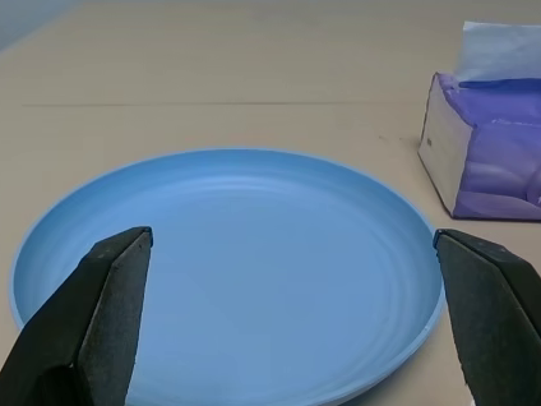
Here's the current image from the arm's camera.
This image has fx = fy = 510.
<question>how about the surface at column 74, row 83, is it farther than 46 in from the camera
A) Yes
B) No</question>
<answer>B</answer>
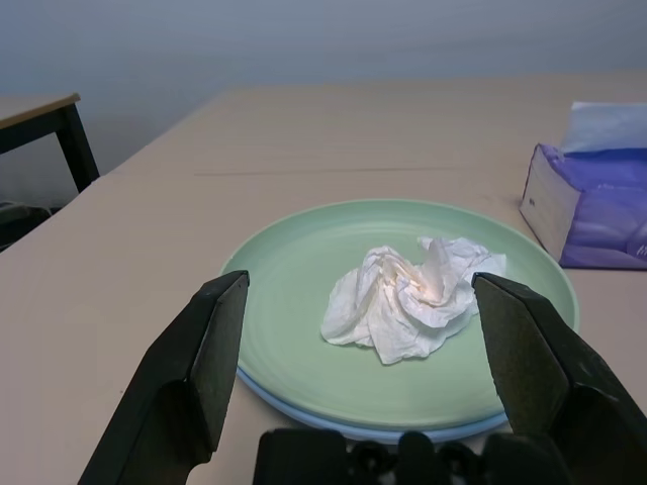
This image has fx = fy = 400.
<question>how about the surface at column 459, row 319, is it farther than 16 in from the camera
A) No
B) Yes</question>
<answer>A</answer>
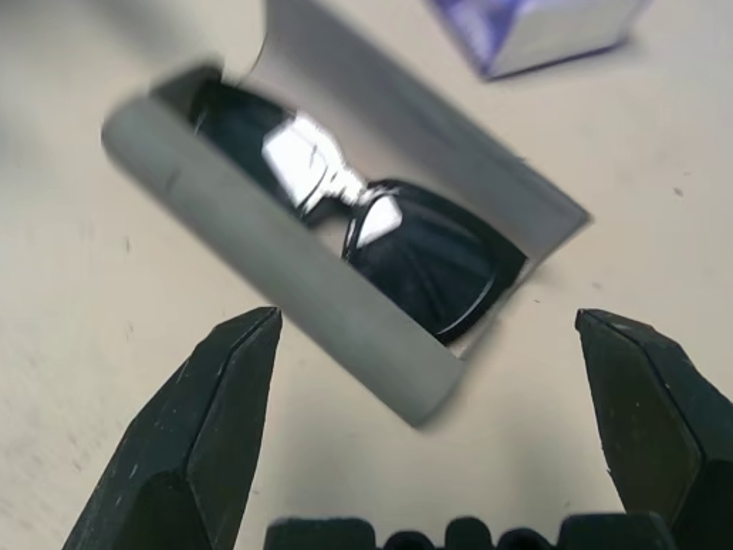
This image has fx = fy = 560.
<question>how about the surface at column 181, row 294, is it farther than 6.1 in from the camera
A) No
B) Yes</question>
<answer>B</answer>
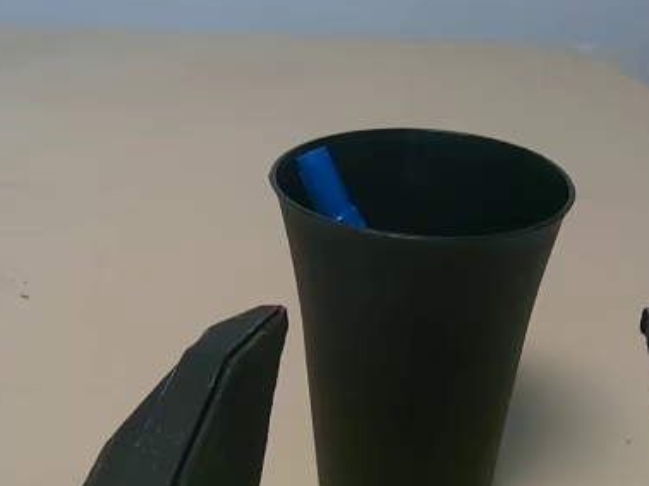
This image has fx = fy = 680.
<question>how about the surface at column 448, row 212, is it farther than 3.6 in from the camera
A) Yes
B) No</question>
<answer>A</answer>
